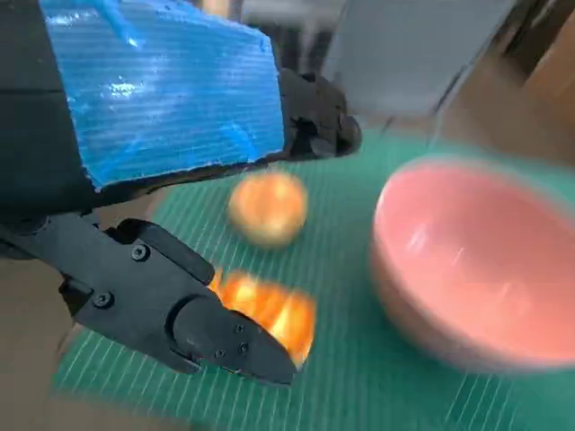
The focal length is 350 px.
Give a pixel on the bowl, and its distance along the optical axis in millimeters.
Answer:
(476, 270), 347 millimeters

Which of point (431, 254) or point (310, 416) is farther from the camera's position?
point (431, 254)

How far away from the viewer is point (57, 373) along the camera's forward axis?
9.95 inches

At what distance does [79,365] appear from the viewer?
258mm

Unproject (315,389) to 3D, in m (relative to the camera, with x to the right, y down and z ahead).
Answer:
(0.023, 0.132, 0.269)

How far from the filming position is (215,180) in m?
0.402

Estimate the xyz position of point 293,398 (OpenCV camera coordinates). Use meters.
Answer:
(0.005, 0.135, 0.263)

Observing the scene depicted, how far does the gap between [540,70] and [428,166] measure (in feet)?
7.335

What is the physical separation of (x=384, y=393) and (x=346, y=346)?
0.045 meters

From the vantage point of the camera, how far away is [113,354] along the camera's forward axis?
0.267 m

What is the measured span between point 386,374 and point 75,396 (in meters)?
0.232

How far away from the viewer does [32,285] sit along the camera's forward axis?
0.293 m

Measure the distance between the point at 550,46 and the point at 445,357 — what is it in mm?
2377

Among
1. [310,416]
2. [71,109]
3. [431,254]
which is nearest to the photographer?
[71,109]

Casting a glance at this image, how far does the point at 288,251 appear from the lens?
35.2cm

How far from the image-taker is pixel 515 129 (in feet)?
5.513

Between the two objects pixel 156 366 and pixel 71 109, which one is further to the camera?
pixel 156 366

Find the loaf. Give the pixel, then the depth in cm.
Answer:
(270, 310), 26.2 cm

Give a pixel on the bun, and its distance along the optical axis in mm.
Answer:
[267,206], 331 mm

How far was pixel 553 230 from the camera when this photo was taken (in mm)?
310
